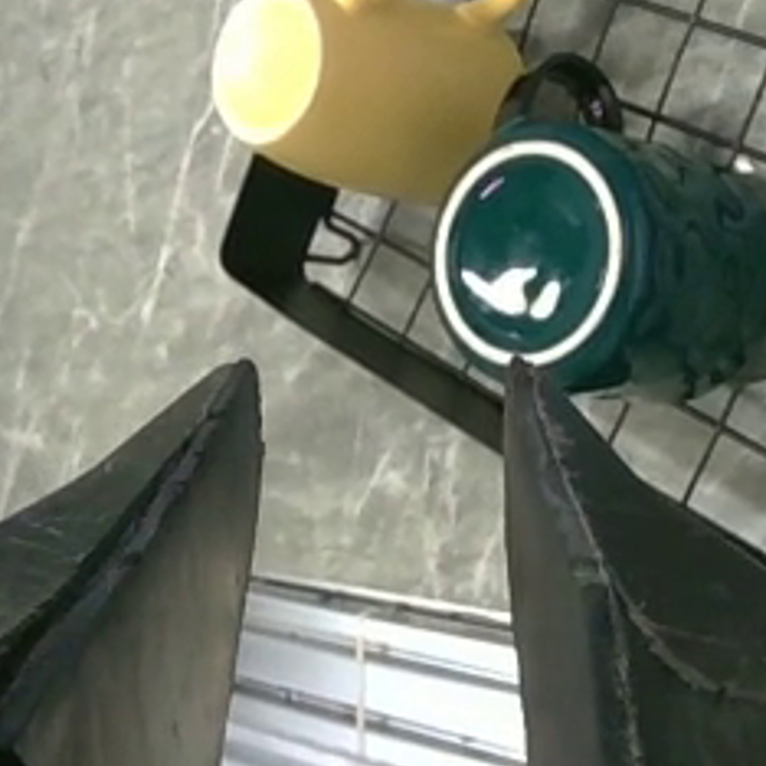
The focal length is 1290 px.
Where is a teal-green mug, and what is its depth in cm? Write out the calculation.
Position in the image: (603, 260)
Edge pixels: (598, 391), (665, 149)
Size in the image = sqrt((665 - 598)^2 + (391 - 149)^2) = 251 px
Real size ≈ 7.9 cm
Distance from the camera = focal length * real size / size in the image = 1290 * 7.9 / 251 = 40.6 cm
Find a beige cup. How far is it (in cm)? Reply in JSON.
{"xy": [364, 83], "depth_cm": 44.5}
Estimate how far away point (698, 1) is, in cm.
46.6
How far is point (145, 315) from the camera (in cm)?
68.8
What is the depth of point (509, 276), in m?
0.395
